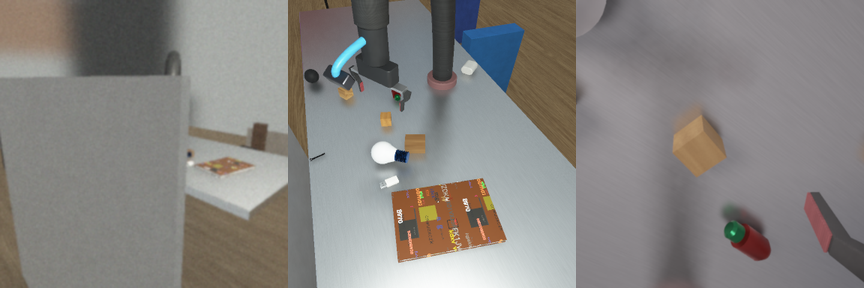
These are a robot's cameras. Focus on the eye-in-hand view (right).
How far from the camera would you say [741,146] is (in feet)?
0.693

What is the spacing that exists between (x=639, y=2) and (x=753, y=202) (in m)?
0.171

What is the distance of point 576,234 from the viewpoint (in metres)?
0.237

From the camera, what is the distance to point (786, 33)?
175 millimetres

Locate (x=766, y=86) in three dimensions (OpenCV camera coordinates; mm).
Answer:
(31, -39, 190)

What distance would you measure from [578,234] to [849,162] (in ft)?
0.768

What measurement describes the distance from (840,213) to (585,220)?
0.222 metres

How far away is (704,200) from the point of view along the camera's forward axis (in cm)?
23.3

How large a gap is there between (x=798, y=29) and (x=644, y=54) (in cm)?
9.6

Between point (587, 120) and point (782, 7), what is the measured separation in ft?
0.473

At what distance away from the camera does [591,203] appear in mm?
223

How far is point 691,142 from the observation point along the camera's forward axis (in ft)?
0.579

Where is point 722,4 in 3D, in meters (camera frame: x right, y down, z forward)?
(0.001, -0.081, 0.163)

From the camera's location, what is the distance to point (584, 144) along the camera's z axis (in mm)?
197

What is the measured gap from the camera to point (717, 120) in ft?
0.652

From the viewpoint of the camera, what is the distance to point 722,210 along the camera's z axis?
241 mm

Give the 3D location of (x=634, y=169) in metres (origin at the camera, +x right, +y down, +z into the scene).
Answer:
(-0.065, 0.019, 0.211)
